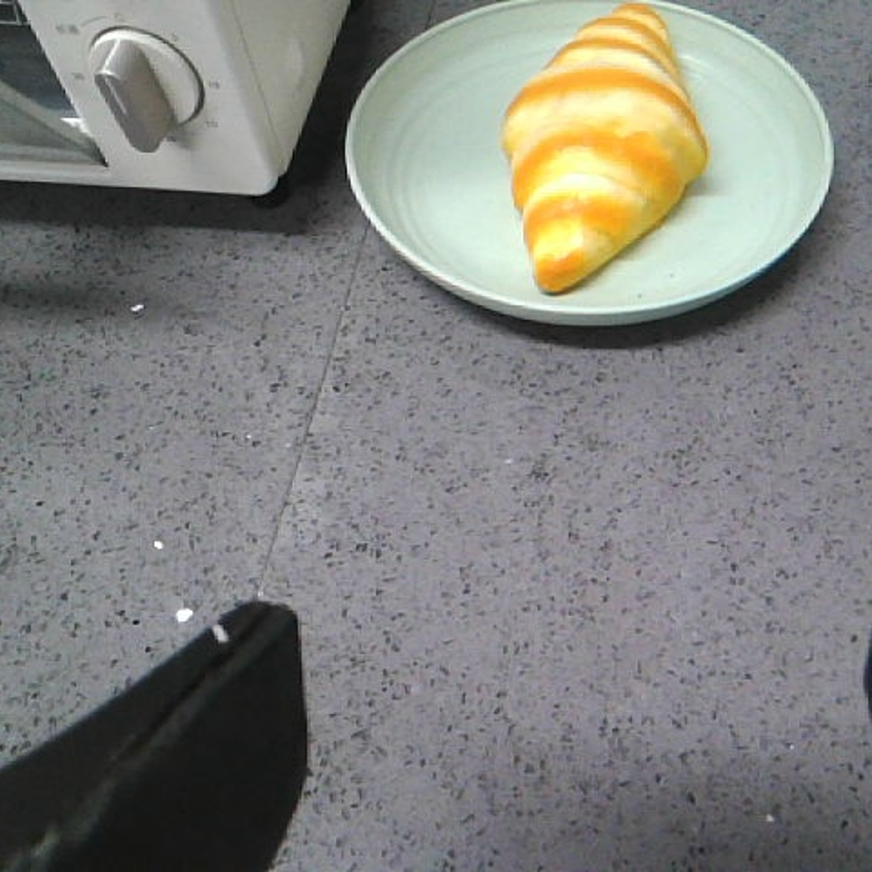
1. What advance is still needed to bring the fingertips level with the cream-white TOSHIBA oven @ 178,95, in cm? Roughly is fine.
22 cm
2. how far do my fingers have to go to hit the bread @ 602,140, each way
Answer in cm. Roughly is fine.
1 cm right, then 5 cm up, then 26 cm forward
3. The gripper needs to line up with the cream-white TOSHIBA oven @ 178,95; what side-to-side move does that take, in cm? Roughly is fine.
13 cm left
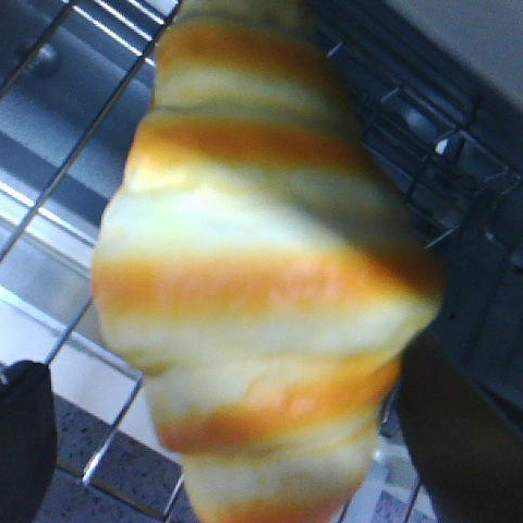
4. how far do my fingers have to go to hit the bread @ 266,283, each way
Answer in cm. Roughly is fine.
1 cm right, then 3 cm up, then 1 cm back
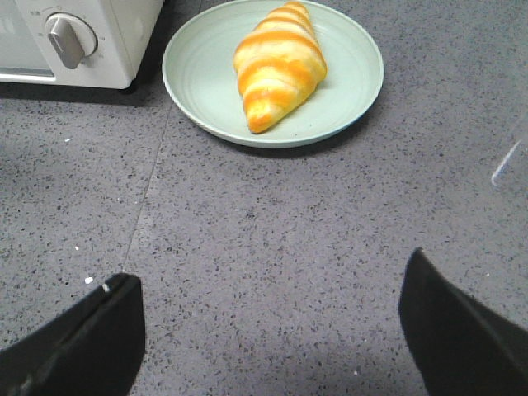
5. how far do my fingers have to go to hit the bread @ 279,63, each way
Answer in cm. Roughly is fine.
1 cm right, then 5 cm up, then 26 cm forward
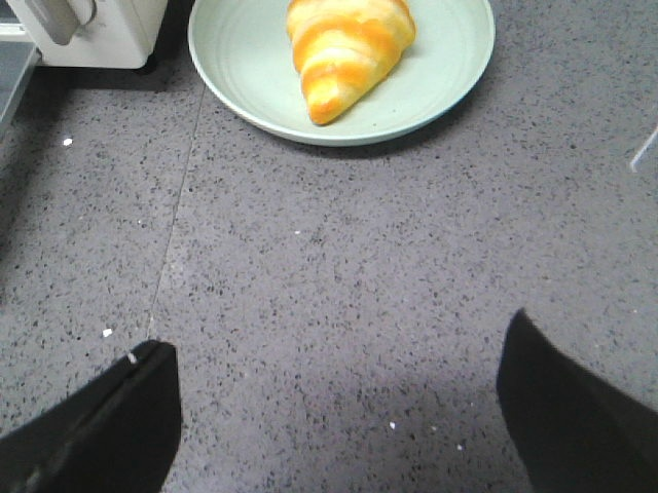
6. how far do my fingers have to go to hit the bread @ 348,41, each way
Answer in cm. Roughly is fine.
1 cm right, then 7 cm up, then 23 cm forward
